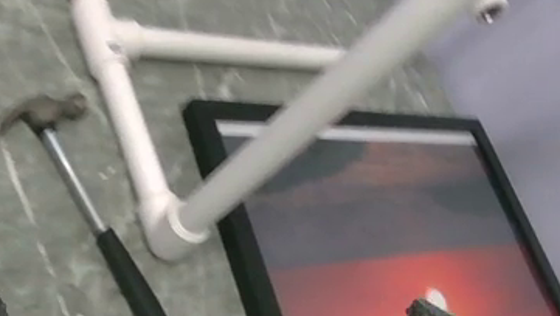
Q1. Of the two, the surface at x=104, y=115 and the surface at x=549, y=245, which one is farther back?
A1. The surface at x=549, y=245

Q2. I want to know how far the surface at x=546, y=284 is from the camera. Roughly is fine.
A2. About 31 inches

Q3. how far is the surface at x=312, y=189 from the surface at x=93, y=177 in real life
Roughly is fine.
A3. About 9 inches

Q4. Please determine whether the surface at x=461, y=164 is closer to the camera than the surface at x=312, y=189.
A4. No

